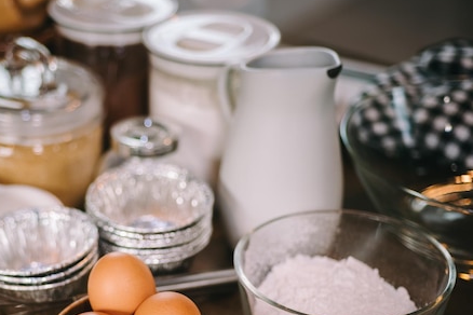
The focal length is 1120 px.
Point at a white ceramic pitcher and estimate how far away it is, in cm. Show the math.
Location: (280, 137)
Edge pixels: (234, 243), (297, 49)
Span in pixels = √((297 − 234)² + (243 − 49)²) = 204 px
Real span ≈ 15.0 cm
Depth = focal length × real span / span in pixels = 1120 × 15.0 / 204 = 82.4 cm
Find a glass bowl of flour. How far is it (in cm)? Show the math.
Location: (348, 279)
Edge pixels: (235, 254), (445, 303)
Span in pixels = √((445 − 235)² + (303 − 254)²) = 216 px
Real span ≈ 15.0 cm
Depth = focal length × real span / span in pixels = 1120 × 15.0 / 216 = 77.8 cm
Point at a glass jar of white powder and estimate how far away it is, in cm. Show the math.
Location: (198, 76)
Edge pixels: (183, 164), (217, 11)
Span in pixels = √((217 − 183)² + (164 − 11)²) = 157 px
Real span ≈ 12.8 cm
Depth = focal length × real span / span in pixels = 1120 × 12.8 / 157 = 91.3 cm
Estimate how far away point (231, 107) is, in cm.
86.7
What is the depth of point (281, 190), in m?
0.827
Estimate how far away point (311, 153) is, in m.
0.821
